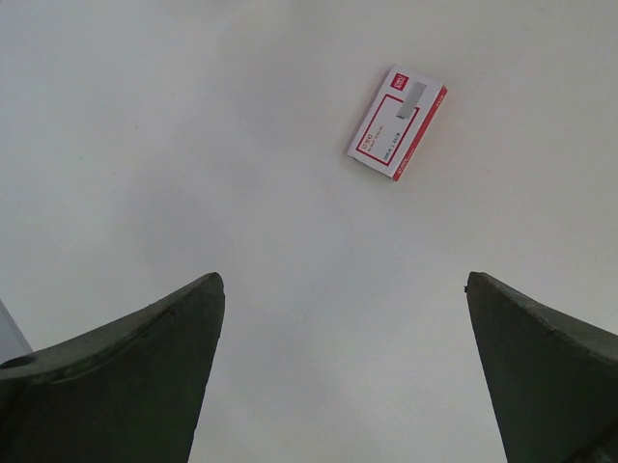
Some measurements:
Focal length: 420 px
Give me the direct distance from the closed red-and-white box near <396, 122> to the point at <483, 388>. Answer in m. ~0.181 m
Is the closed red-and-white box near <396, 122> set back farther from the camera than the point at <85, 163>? no
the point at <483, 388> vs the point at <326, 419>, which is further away the point at <326, 419>
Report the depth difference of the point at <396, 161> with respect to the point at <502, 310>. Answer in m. ~0.162 m
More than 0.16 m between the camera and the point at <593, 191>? yes
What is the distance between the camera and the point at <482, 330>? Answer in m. ~0.129 m
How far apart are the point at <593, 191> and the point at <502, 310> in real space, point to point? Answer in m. ~0.166 m
